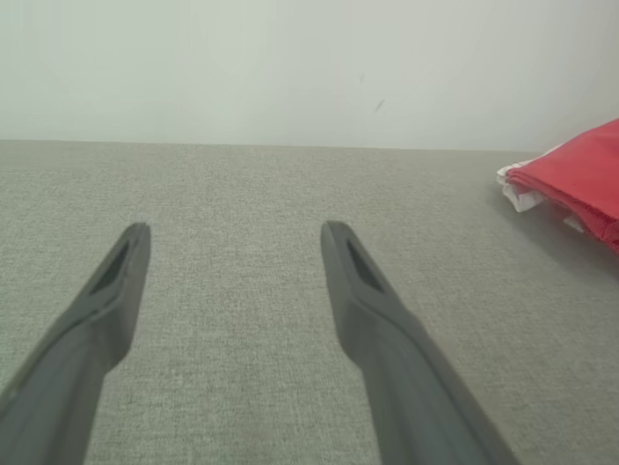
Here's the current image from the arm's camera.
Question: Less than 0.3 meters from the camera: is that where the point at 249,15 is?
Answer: no

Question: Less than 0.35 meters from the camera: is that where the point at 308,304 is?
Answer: yes

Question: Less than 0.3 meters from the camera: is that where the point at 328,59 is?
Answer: no

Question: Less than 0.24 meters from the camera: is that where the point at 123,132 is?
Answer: no

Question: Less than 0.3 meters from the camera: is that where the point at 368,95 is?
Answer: no

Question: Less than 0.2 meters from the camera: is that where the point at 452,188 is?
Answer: no

